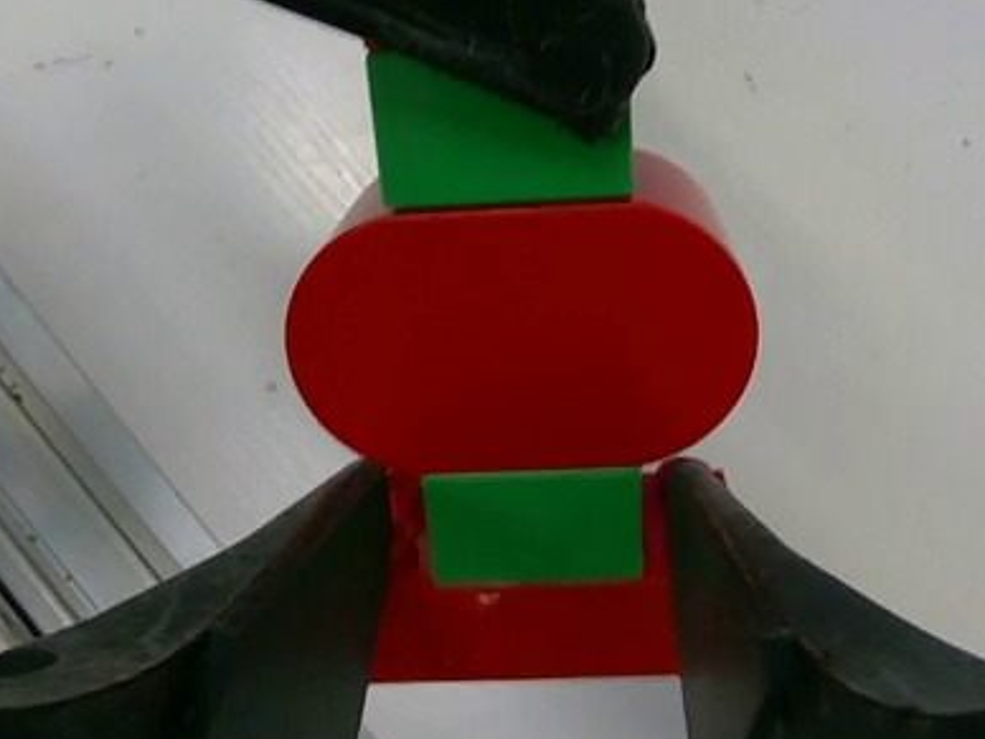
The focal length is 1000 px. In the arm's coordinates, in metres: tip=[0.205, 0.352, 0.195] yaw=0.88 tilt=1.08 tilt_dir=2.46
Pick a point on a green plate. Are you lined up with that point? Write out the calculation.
Green plate: pixel (534, 526)
Where the gripper would land if lowered vertically: (523, 486)
Error right in the picture ≈ 0.002 m
Error up in the picture ≈ -0.007 m
Picture right, in the arm's axes = (cos(yaw), sin(yaw)) = (cos(0.88), sin(0.88)) = (0.637, 0.771)
Picture up, in the arm's axes = (-sin(yaw), cos(yaw)) = (-0.771, 0.637)
Move = error right × picture right + error up × picture up = 0.002 × (0.637, 0.771) + (-0.007) × (-0.771, 0.637) = (0.007, -0.003) m
Target = tip + move = (0.205, 0.352) + (0.007, -0.003) = (0.212, 0.349) m
Length of the move = √(0.007² + (-0.003)²) = 0.008 m
Lined up (within 0.02 m)? 0.008 < 0.02, so yes
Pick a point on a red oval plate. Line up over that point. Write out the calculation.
Red oval plate: pixel (521, 336)
Where the gripper would land if lowered vertically: (523, 486)
Error right in the picture ≈ 0.000 m
Error up in the picture ≈ 0.018 m
Picture right, in the arm's axes = (cos(yaw), sin(yaw)) = (cos(0.88), sin(0.88)) = (0.637, 0.771)
Picture up, in the arm's axes = (-sin(yaw), cos(yaw)) = (-0.771, 0.637)
Move = error right × picture right + error up × picture up = 0.000 × (0.637, 0.771) + 0.018 × (-0.771, 0.637) = (-0.014, 0.011) m
Target = tip + move = (0.205, 0.352) + (-0.014, 0.011) = (0.191, 0.363) m
Length of the move = √((-0.014)² + 0.011²) = 0.018 m
Lined up before moving (within 0.02 m)? 0.018 < 0.02, so yes
